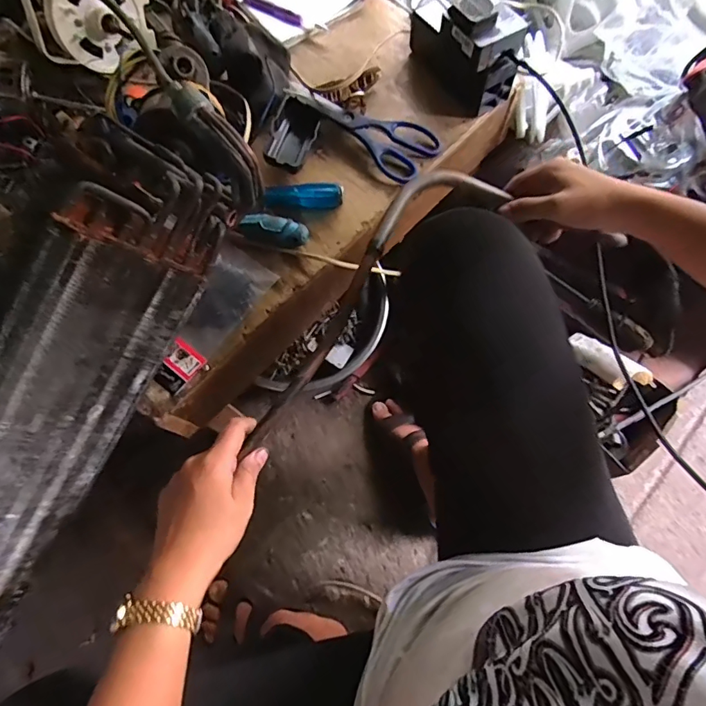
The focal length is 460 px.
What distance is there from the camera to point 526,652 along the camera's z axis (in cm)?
24.8

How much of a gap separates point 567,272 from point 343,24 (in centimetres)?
51.8

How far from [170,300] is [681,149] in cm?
69.2

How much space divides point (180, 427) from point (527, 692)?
0.426m

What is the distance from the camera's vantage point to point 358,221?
1.850ft

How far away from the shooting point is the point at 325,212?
1.862ft

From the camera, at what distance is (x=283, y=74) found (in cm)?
62.3

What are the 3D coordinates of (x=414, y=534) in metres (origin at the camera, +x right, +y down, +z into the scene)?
(0.099, 0.295, 0.751)

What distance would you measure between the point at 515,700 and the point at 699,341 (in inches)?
26.12

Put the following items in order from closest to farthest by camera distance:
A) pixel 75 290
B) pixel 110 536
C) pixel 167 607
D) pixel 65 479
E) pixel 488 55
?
pixel 167 607, pixel 75 290, pixel 65 479, pixel 488 55, pixel 110 536

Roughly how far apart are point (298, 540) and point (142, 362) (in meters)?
0.462

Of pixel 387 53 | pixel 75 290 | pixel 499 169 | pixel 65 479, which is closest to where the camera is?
pixel 75 290

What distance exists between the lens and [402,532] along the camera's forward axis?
2.469 feet

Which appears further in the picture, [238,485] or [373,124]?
[373,124]

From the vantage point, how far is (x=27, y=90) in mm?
555

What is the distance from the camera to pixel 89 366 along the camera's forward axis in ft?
1.290

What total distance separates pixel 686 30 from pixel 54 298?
2.938 ft

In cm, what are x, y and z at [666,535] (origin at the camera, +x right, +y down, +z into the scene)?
(50.4, 29.4, 74.5)

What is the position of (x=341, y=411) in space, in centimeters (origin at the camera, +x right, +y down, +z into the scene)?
(-2.1, 10.3, 82.4)

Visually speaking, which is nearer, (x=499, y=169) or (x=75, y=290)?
(x=75, y=290)

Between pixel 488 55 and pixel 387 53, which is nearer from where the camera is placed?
pixel 488 55

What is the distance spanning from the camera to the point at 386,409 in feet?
2.571

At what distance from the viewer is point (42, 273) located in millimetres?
340
